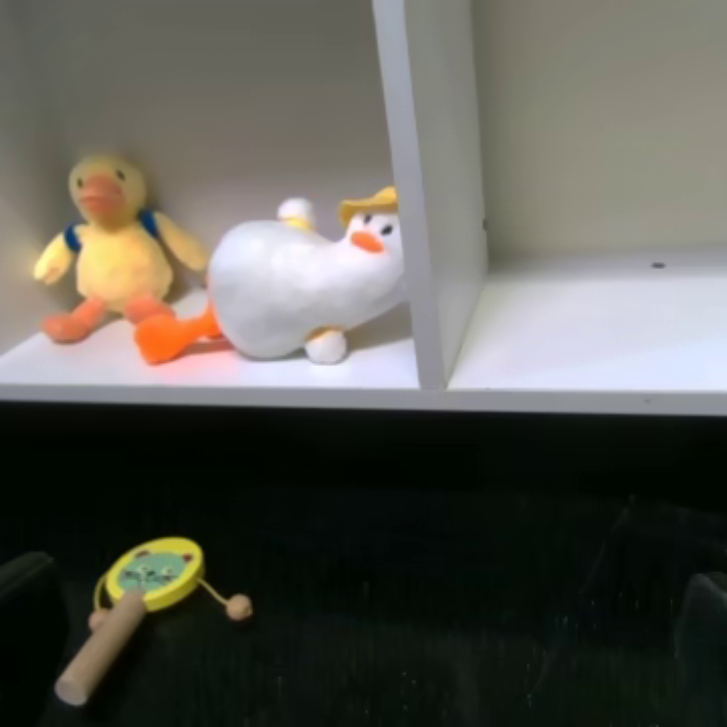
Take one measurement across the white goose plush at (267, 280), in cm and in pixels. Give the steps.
Real size ≈ 7.6 cm
Endpoints: (260, 220), (277, 356)
Size in pixels = √((277 − 260)² + (356 − 220)²) = 137 px
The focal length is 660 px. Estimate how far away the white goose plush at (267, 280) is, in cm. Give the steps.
Distance from the camera = focal length × real size / size in pixels = 660 × 7.6 / 137 = 36.6 cm
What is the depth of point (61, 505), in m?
0.441
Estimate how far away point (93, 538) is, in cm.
40.5
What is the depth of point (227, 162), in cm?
48.4
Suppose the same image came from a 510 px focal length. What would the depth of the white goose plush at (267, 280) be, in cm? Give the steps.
Distance from the camera = focal length × real size / size in pixels = 510 × 7.6 / 137 = 28.3 cm
